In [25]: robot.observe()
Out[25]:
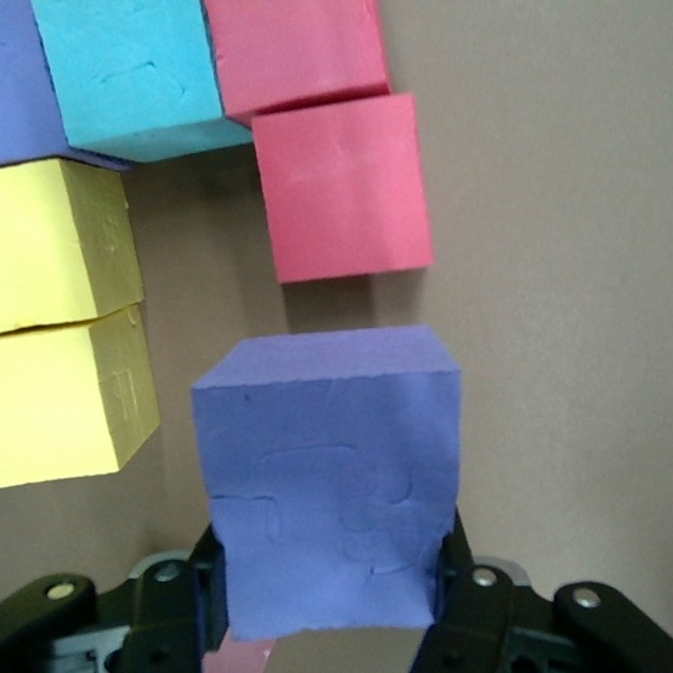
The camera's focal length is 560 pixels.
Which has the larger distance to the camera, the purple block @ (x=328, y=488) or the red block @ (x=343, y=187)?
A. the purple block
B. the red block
B.
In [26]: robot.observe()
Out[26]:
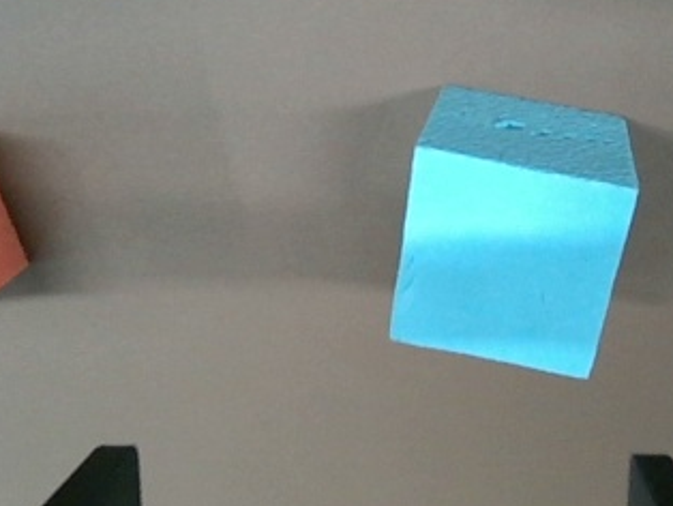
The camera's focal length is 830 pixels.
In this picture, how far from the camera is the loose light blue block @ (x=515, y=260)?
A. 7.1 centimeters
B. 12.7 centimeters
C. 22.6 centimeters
C.
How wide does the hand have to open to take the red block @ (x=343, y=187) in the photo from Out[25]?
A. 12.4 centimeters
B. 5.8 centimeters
B.
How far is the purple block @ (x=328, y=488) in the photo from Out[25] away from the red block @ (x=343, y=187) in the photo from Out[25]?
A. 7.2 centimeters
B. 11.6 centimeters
B.
